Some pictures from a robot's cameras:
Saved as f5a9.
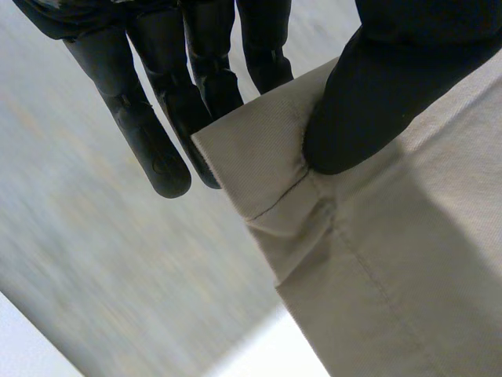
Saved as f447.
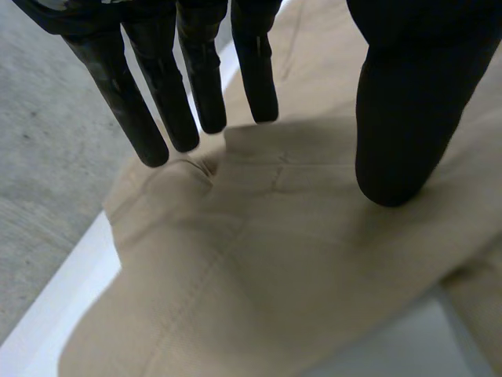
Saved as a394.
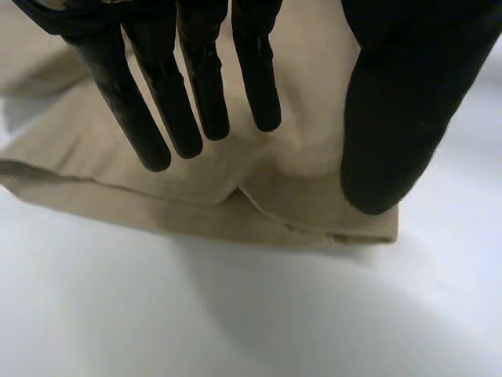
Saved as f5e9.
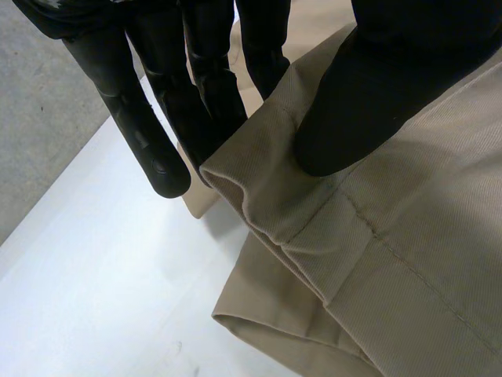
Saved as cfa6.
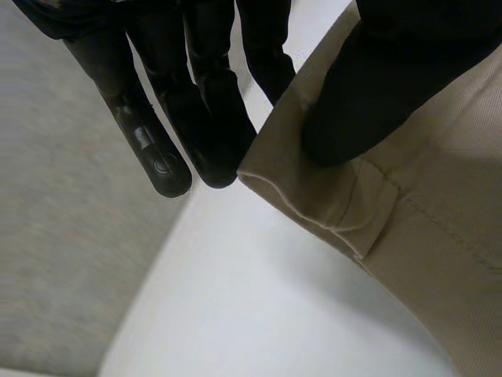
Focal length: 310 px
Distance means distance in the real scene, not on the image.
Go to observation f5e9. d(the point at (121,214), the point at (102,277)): 84mm
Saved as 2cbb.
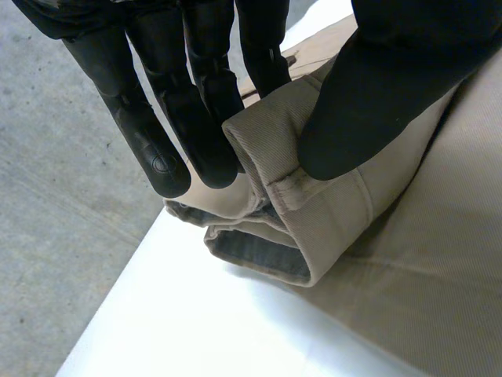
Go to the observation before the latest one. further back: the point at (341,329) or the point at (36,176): The point at (36,176)
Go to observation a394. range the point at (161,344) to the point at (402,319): 148mm
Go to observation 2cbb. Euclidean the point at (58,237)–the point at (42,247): 29mm
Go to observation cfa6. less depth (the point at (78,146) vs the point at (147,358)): The point at (147,358)
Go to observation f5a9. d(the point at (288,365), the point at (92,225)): 412mm
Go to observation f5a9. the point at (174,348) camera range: 586mm
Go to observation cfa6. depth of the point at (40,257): 568mm
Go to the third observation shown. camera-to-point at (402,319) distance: 187mm
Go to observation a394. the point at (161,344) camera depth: 186mm
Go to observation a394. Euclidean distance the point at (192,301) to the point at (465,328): 168mm
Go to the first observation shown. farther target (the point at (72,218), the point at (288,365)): The point at (72,218)
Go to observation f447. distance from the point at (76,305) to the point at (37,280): 148mm
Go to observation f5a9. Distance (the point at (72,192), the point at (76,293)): 183mm
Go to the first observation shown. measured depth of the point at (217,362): 600mm
